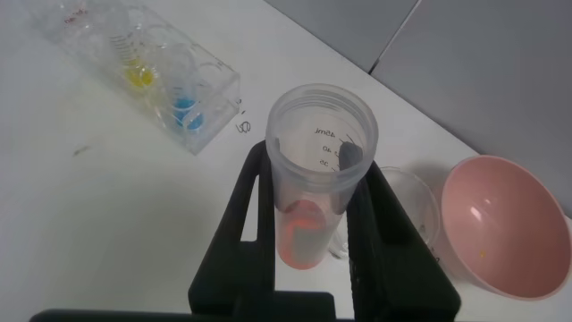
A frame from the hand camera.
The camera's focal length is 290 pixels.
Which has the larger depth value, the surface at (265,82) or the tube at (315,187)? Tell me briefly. It would be the surface at (265,82).
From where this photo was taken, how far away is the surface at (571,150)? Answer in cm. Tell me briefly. It's 33.6 centimeters away.
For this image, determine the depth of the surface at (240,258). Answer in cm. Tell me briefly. 7.3 centimeters, roughly.
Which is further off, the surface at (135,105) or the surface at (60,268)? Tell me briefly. It's the surface at (135,105).
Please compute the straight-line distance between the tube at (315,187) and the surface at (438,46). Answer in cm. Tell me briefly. Straight line: 33.6 centimeters.
